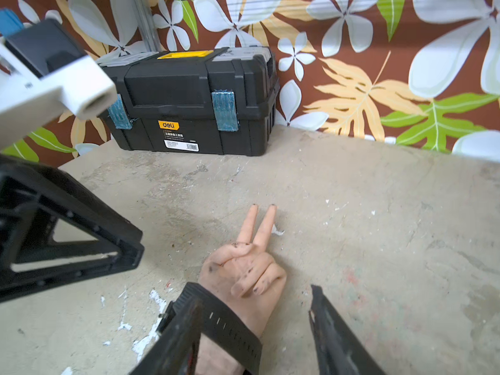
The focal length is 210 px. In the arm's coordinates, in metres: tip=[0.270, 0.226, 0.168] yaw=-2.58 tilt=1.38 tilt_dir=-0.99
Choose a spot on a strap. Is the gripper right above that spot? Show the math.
Strap: pixel (224, 328)
Where the gripper would land: below the image
Offset right in the image ≈ -0.030 m
Offset up in the image ≈ 0.019 m
Image right, in the arm's axes = (cos(yaw), sin(yaw)) = (cos(-2.58), sin(-2.58)) = (-0.846, -0.533)
Image up, in the arm's axes = (-sin(yaw), cos(yaw)) = (0.533, -0.846)
Move = offset right × image right + offset up × image up = -0.030 × (-0.846, -0.533) + 0.019 × (0.533, -0.846) = (0.036, 0.000) m
Goal = tip + move = (0.270, 0.226) + (0.036, 0.000) = (0.306, 0.226) m
Distance to move = √(0.036² + 0.000²) = 0.036 m
Lined up (within 0.02 m)? 0.036 ≥ 0.02, so no
